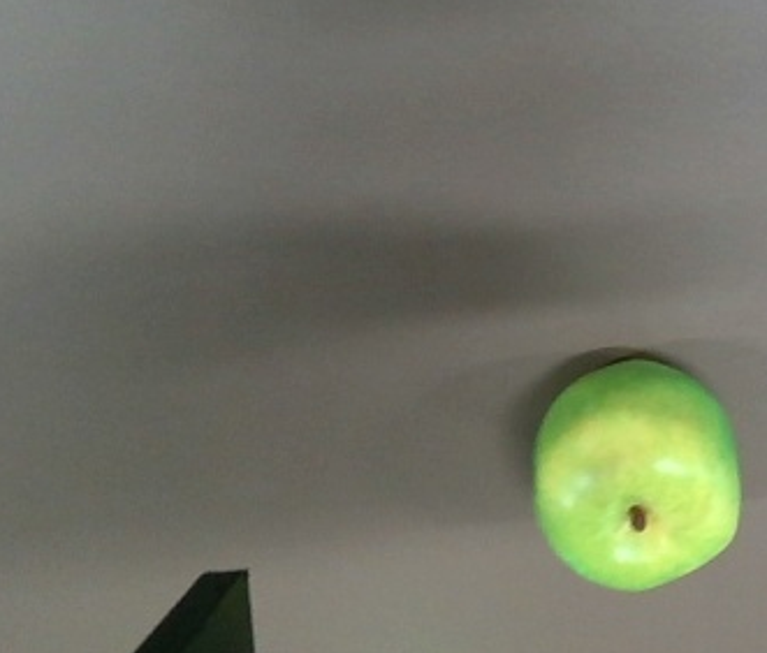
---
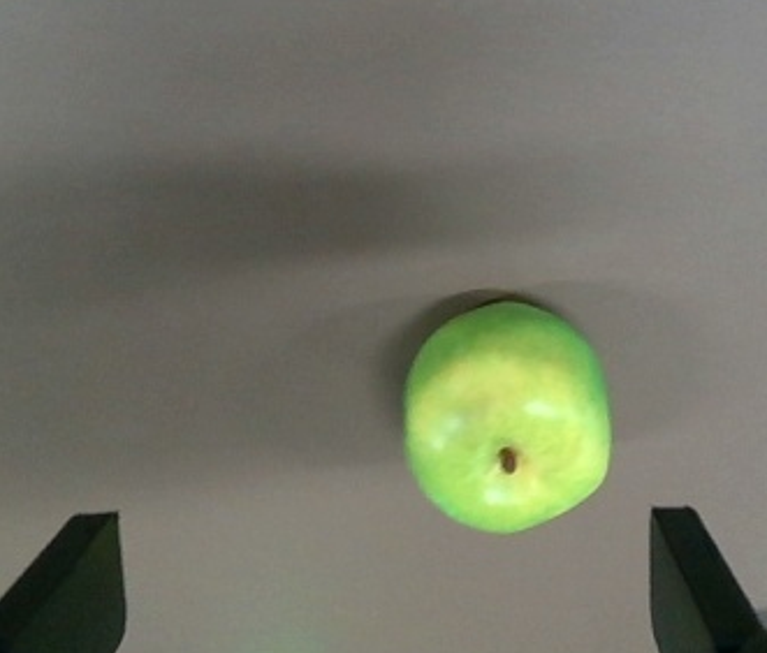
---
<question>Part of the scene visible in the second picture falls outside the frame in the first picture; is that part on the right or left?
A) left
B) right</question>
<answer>B)</answer>
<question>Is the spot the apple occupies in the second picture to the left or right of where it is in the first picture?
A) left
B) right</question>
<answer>A)</answer>
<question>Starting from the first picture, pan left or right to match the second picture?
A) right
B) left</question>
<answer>A)</answer>
